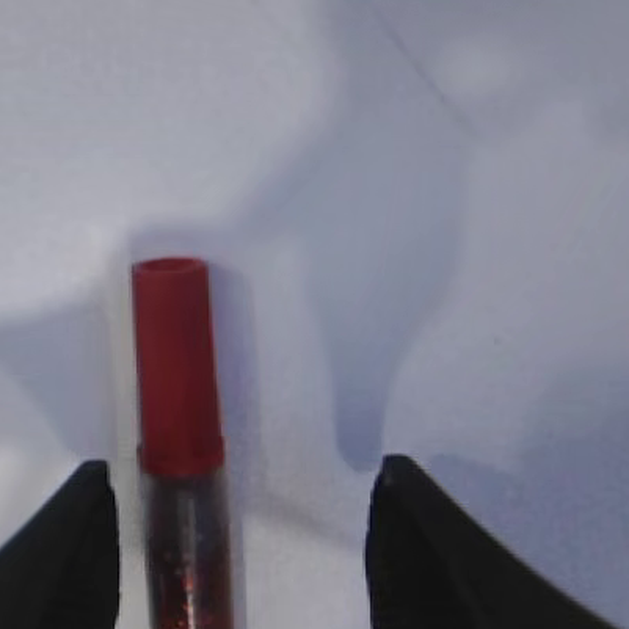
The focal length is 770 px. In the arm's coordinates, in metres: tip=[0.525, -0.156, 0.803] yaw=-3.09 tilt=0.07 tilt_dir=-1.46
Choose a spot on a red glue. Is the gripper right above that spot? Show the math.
Red glue: pixel (176, 380)
Where the gripper would land: (238, 464)
Error right in the image ≈ -0.009 m
Error up in the image ≈ 0.016 m
Image right, in the arm's axes = (cos(yaw), sin(yaw)) = (cos(-3.09), sin(-3.09)) = (-0.999, -0.052)
Image up, in the arm's axes = (-sin(yaw), cos(yaw)) = (0.052, -0.999)
Move = error right · image right + error up · image up = -0.009 · (-0.999, -0.052) + 0.016 · (0.052, -0.999) = (0.010, -0.016) m
Goal = tip + move = (0.525, -0.156) + (0.010, -0.016) = (0.535, -0.172) m
Length of the move = √(0.010² + (-0.016)²) = 0.019 m
Lined up (within 0.02 m)? 0.019 < 0.02, so yes
